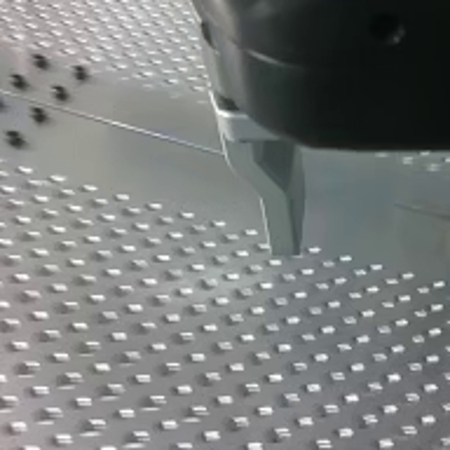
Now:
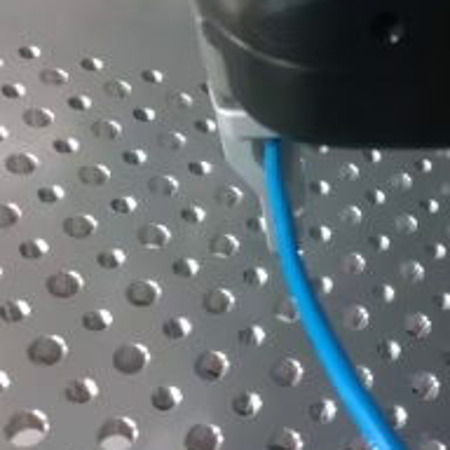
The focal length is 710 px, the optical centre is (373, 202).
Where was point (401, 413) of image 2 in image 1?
out of view
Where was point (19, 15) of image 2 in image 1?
[305, 227]
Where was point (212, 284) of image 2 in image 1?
[402, 390]
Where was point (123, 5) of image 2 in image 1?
[358, 222]
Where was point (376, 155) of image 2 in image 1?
out of view
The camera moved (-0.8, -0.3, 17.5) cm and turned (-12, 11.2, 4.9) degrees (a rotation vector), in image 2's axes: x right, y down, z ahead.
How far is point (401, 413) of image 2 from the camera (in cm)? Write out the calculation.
In image 1: out of view, so can't triangulate
Depth by eye ~ 19.6 cm
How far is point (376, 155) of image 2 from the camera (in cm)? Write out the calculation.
In image 1: out of view, so can't triangulate
Depth by eye ~ 25.9 cm
